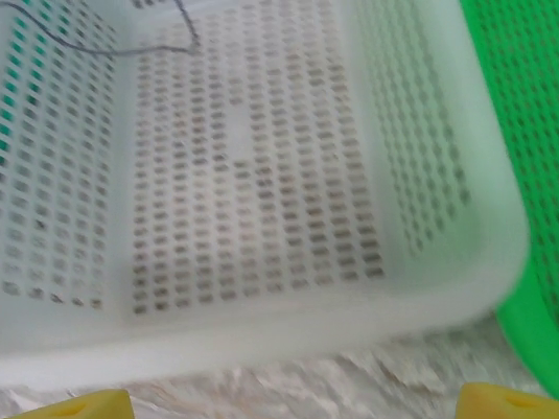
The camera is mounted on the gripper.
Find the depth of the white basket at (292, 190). 28.3cm
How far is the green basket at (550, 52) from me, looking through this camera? 27.6cm
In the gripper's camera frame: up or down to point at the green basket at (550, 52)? up
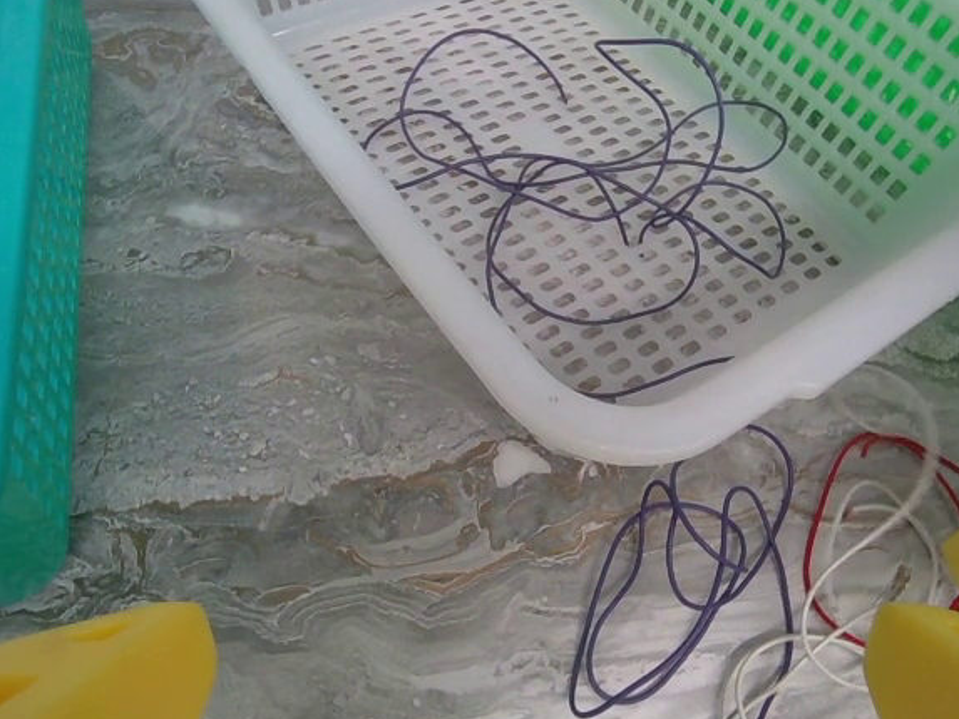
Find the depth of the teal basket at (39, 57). 18.0cm
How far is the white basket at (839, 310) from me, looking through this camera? 16.6cm
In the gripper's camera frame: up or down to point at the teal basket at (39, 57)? up
